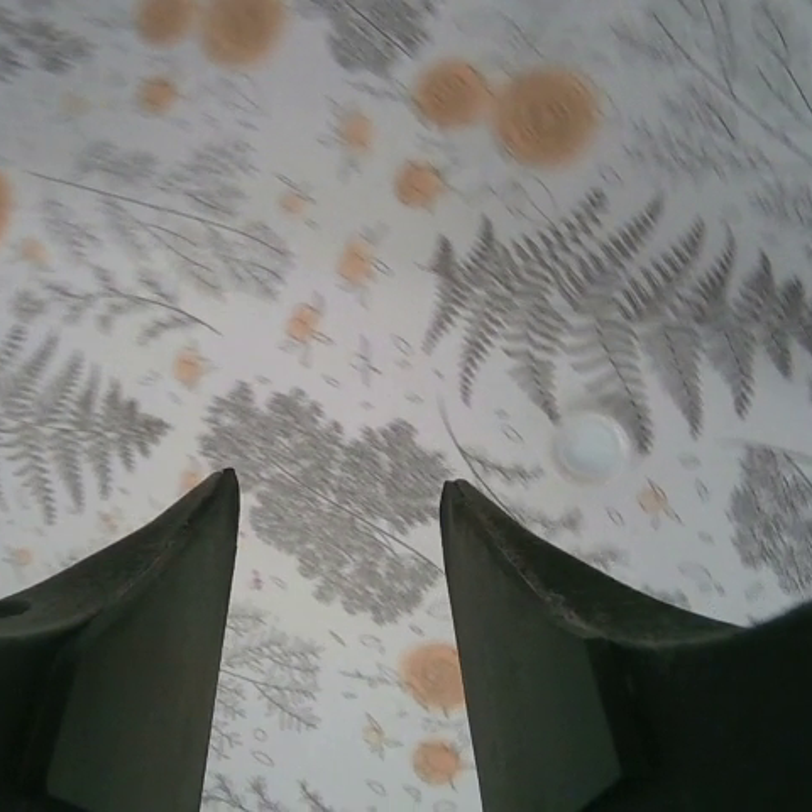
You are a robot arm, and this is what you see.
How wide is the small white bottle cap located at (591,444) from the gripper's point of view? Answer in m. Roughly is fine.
0.03
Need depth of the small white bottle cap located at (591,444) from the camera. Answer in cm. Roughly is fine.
27
